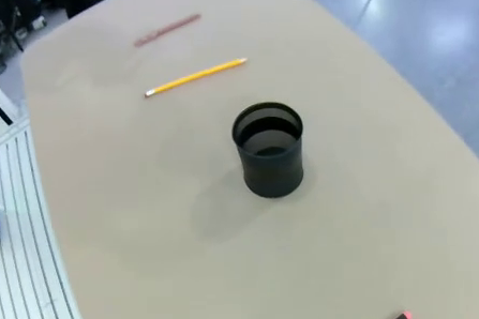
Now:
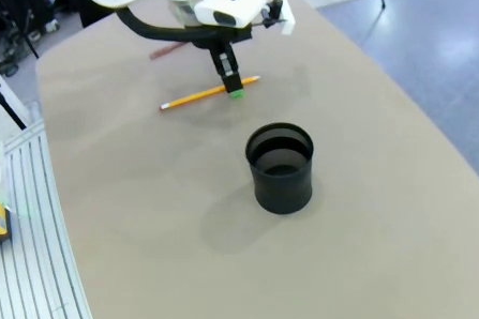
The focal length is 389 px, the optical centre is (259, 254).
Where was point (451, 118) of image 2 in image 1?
[444, 102]
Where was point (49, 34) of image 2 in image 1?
[36, 31]
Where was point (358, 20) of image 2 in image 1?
[348, 6]
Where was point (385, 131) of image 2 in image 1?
[377, 110]
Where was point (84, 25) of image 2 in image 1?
[69, 16]
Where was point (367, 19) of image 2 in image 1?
[357, 5]
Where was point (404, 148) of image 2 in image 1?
[398, 127]
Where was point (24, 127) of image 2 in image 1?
[10, 123]
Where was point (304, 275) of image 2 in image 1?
[298, 260]
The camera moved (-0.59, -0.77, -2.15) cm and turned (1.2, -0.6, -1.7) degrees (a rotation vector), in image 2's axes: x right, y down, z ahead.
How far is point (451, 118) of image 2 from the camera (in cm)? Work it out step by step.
Match in image 1: (444, 102)
Lens distortion: too large to triangulate
Estimated depth ≈ 170.9 cm
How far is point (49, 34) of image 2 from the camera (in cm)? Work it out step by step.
Match in image 1: (36, 31)
Lens distortion: too large to triangulate
Estimated depth ≈ 239.6 cm
